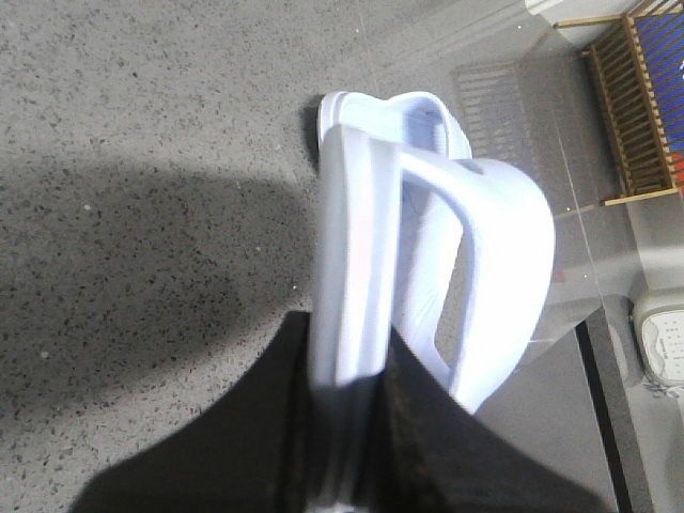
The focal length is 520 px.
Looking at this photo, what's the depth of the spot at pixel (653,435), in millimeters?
approximately 1117 millimeters

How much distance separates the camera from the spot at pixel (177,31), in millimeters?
approximately 318 millimeters

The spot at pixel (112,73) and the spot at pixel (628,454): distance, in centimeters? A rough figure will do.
approximately 111 centimeters

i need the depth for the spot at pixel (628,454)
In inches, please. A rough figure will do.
approximately 40 inches

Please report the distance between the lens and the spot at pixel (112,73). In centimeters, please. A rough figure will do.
approximately 28 centimeters

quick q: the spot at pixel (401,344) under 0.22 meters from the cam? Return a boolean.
true

